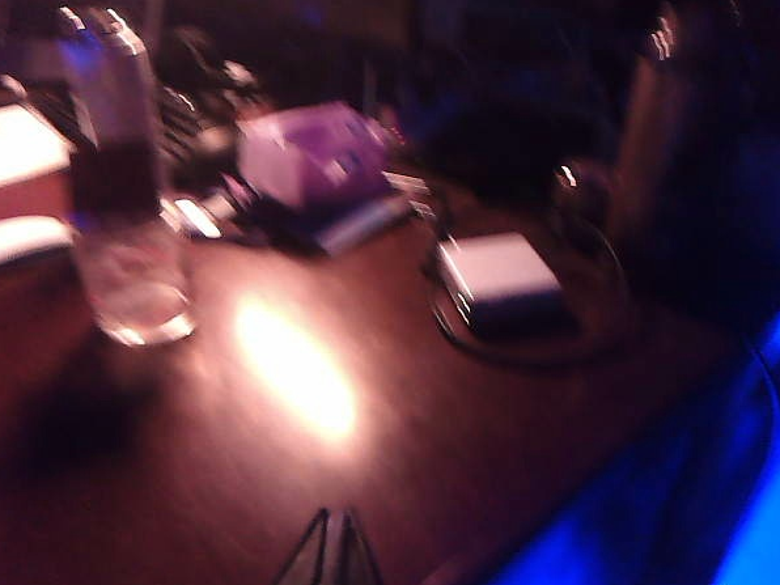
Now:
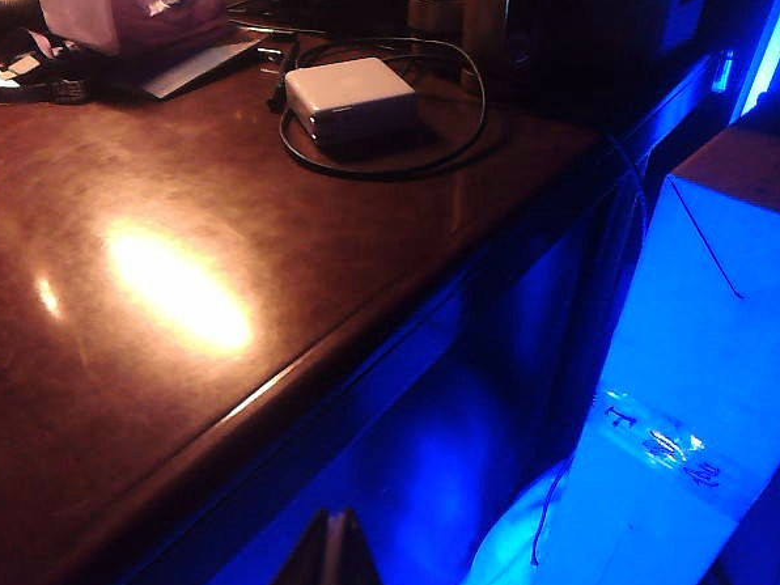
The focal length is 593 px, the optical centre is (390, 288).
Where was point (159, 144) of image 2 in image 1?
[328, 304]
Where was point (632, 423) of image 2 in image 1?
out of view
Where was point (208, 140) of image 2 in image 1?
[370, 303]
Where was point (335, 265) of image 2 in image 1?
[481, 463]
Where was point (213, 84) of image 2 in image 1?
[373, 239]
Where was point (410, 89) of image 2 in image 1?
[556, 282]
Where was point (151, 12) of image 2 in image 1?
[332, 179]
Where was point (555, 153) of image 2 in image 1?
[693, 358]
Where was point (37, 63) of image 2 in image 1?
[233, 210]
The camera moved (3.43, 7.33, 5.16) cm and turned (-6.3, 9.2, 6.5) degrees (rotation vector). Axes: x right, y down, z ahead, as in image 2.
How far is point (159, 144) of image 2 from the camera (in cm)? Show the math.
Match in image 1: (328, 304)
Lens distortion: small
Corrected for the turn = (328, 304) rotated by (6.3, -9.2, -6.5) degrees = (228, 251)
Disparity in y = 251 - 144 = 107 px
Pixels from centre = 251 - 288 = -37 px
Depth = (focal length · move down - pixels from centre · move ahead) / disparity = (593 · 7.33 - (-37) · 5.16) / 107 = (4346.69 - (-190.92)) / 107 = 4537.61 / 107 = 42.4 cm
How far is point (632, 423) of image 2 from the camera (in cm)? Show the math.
Match in image 1: out of view, so can't triangulate
Depth ≈ 41.7 cm
